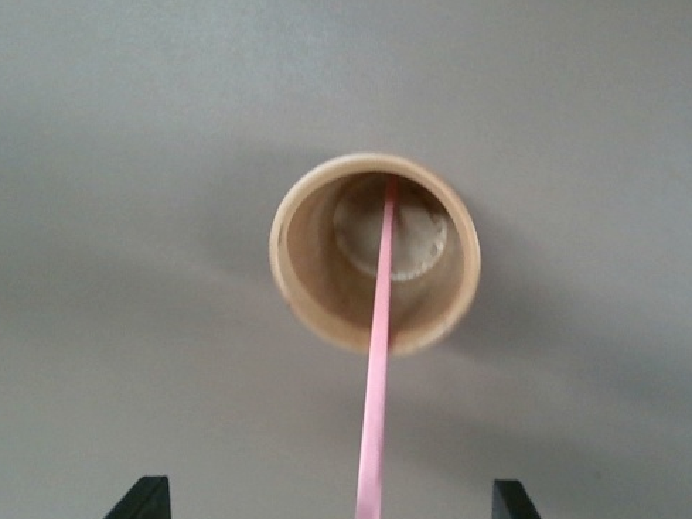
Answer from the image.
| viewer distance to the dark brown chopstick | Not found. |
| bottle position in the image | Not in this picture. |
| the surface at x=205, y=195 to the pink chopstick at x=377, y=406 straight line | 8 inches. |
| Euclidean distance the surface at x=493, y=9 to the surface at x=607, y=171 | 4 inches. |
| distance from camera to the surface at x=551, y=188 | 12 inches. |
